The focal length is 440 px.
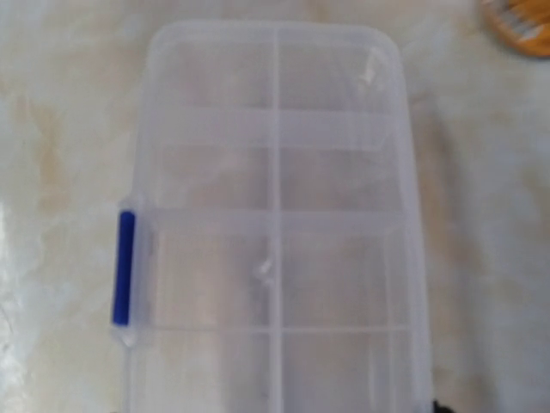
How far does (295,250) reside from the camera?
0.504 ft

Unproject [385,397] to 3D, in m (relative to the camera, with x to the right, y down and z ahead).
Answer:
(0.039, 0.065, 0.139)

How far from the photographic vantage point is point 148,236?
0.09m

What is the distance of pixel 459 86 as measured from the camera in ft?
0.59

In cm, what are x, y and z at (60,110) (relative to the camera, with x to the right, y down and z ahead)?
(-8.6, -3.9, 16.6)

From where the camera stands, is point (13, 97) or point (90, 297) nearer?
point (90, 297)

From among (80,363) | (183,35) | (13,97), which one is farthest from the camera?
(13,97)

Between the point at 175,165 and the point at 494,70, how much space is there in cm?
14.9

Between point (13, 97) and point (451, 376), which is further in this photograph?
point (13, 97)

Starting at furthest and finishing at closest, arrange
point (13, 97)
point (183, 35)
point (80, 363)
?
point (13, 97)
point (80, 363)
point (183, 35)

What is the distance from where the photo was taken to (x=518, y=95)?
0.594 ft

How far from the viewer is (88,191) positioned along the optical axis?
0.16m

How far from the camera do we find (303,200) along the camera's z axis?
0.16 m

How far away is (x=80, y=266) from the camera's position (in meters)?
0.15

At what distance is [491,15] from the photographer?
186 mm

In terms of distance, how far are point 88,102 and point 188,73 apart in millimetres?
42

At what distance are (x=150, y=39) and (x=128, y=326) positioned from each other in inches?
5.41

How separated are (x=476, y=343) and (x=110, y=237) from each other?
13.7 centimetres

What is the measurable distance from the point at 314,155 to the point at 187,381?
0.09 metres

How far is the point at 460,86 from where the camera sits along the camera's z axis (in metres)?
0.18

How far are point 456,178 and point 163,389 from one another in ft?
0.44

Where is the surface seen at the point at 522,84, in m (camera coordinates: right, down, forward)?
(0.117, -0.057, 0.183)

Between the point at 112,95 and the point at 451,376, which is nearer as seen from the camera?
the point at 451,376
